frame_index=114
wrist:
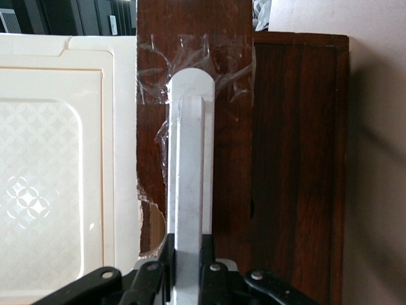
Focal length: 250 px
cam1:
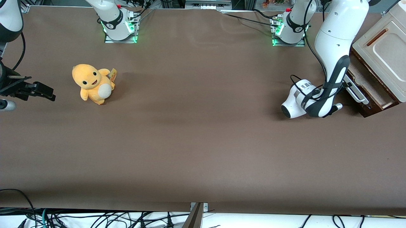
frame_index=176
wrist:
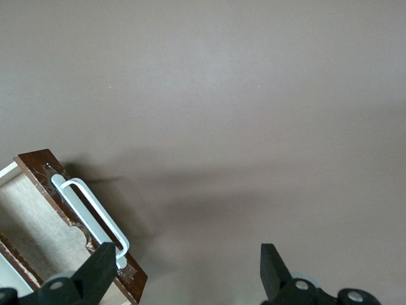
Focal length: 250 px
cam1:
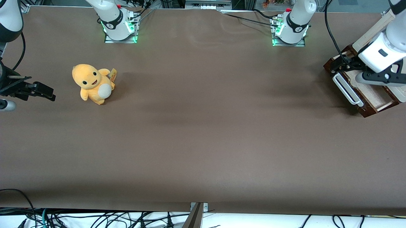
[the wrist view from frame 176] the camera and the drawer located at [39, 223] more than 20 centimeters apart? Yes.
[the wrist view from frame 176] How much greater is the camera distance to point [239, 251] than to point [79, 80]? 8.8 centimeters.
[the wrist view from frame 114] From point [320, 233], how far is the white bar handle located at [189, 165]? 18.5 centimeters.
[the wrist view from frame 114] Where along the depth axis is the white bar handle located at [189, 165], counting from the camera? 13.7 centimeters.
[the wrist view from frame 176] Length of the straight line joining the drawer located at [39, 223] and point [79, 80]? 30.4 centimeters.
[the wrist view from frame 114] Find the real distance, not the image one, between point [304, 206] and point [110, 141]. 20.9 centimeters.
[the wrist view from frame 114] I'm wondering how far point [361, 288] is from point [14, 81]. 39.2 centimeters.
